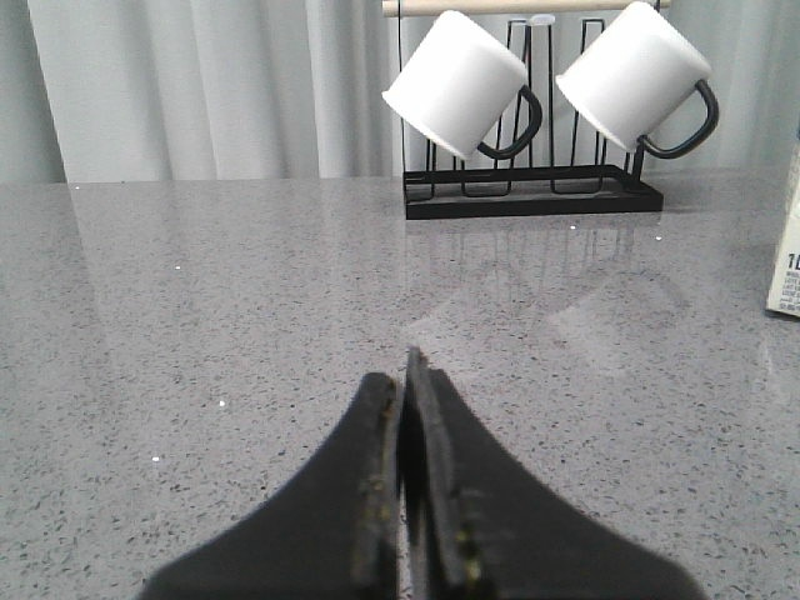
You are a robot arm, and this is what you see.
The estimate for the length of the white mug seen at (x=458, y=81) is 12.3cm.
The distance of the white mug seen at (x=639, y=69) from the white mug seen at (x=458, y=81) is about 13.9cm.
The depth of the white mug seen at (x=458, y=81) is 47.5cm.
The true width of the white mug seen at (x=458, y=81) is 8.8cm.
